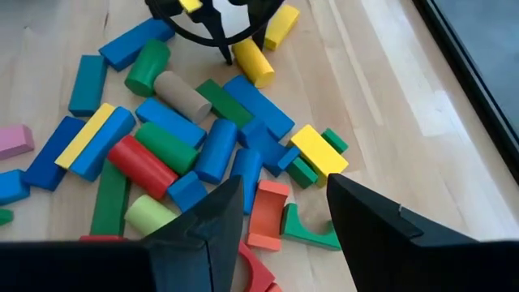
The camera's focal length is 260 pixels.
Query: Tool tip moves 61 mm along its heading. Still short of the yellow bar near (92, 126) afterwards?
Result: yes
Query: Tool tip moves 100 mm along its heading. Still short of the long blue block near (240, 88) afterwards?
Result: yes
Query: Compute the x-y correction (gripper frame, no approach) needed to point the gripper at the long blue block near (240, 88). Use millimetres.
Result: left 32 mm, up 10 mm
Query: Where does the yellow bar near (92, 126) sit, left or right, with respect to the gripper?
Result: left
